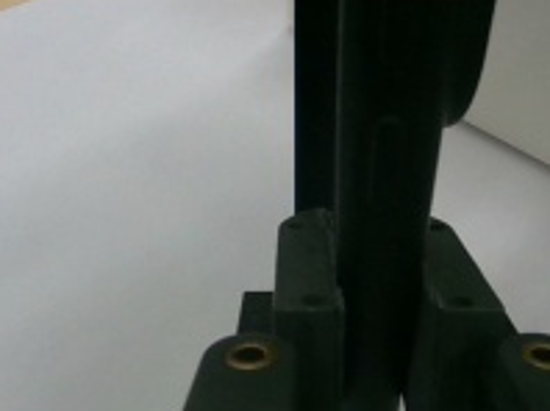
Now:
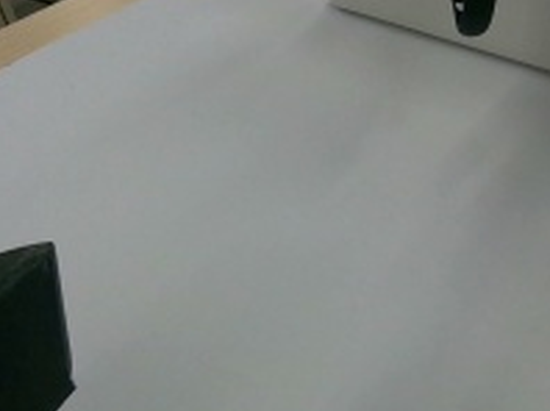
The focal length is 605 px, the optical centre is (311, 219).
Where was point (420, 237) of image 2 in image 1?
hidden
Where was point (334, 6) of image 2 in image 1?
[291, 32]
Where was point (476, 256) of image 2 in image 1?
hidden
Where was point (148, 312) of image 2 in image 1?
out of view
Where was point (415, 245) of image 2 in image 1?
hidden
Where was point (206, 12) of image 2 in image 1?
[146, 15]
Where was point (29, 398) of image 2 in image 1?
on the gripper
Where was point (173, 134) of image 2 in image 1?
[66, 175]
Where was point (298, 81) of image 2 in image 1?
[232, 123]
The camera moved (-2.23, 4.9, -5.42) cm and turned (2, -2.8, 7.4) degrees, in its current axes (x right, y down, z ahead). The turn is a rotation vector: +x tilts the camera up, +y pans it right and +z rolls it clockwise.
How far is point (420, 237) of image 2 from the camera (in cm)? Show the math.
Same point in image 1: hidden, so can't triangulate
Estimated depth: about 26.5 cm
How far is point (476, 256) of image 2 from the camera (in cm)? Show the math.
Same point in image 1: hidden, so can't triangulate
Estimated depth: about 25.6 cm
